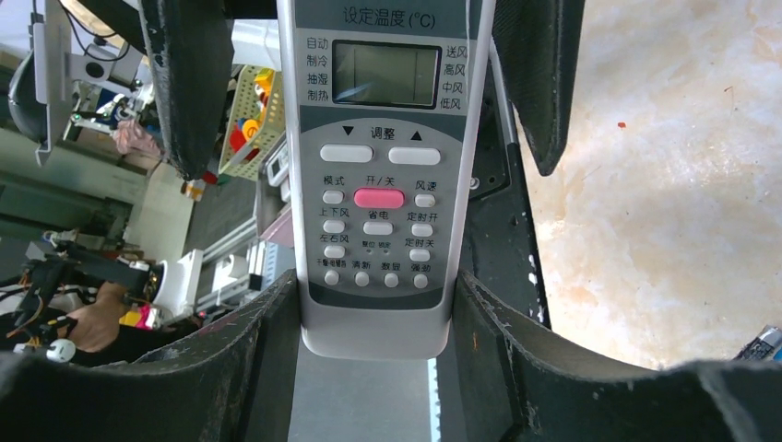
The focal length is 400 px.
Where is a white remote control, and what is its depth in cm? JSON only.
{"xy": [384, 63], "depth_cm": 10.1}
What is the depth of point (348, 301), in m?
0.13
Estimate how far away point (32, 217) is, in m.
3.71
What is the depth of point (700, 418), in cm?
3.6
